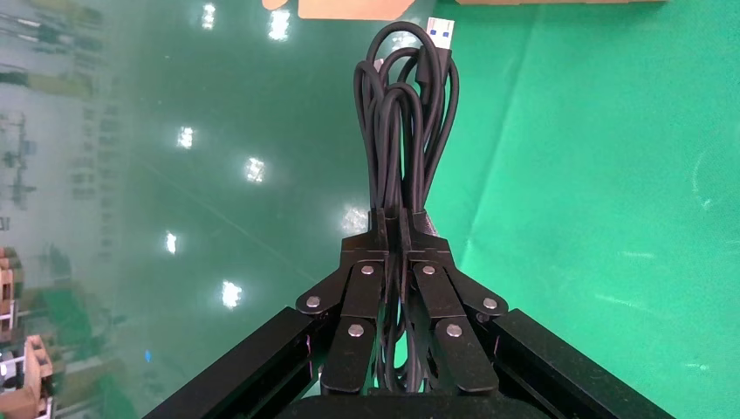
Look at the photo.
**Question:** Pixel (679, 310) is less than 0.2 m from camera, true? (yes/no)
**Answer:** no

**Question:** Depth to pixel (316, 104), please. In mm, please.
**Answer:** That's 484 mm.

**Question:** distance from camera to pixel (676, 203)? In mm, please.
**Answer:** It's about 285 mm away.

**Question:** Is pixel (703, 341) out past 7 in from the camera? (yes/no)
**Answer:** yes

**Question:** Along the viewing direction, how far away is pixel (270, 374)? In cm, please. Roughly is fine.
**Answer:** Depth: 9 cm.

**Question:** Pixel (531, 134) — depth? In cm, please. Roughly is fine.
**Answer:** The depth is 34 cm.

